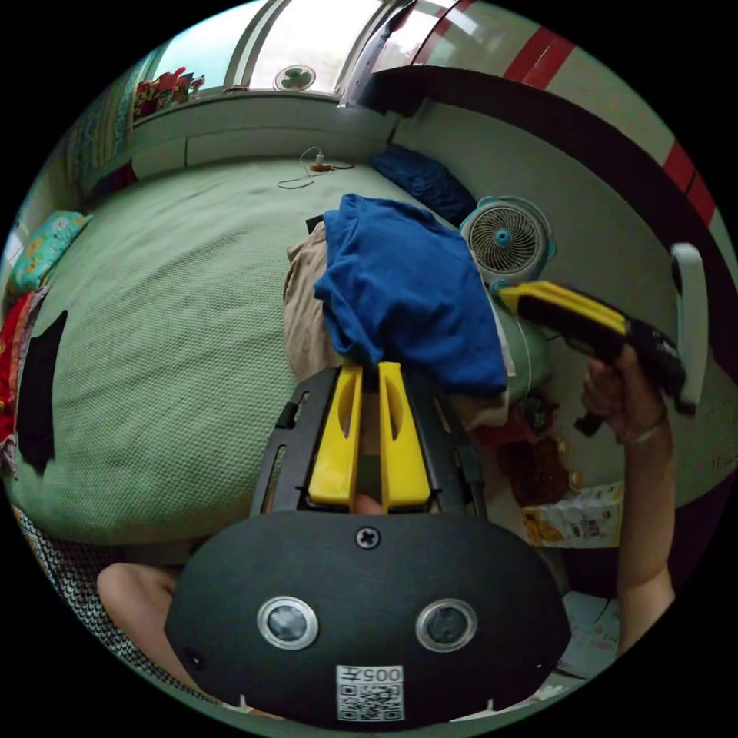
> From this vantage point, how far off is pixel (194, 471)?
Its depth is about 11.4 inches.
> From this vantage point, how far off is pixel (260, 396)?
Its depth is about 15.4 inches.
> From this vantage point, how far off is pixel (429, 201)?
Its depth is about 44.8 inches.
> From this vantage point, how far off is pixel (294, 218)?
Its depth is about 27.0 inches.
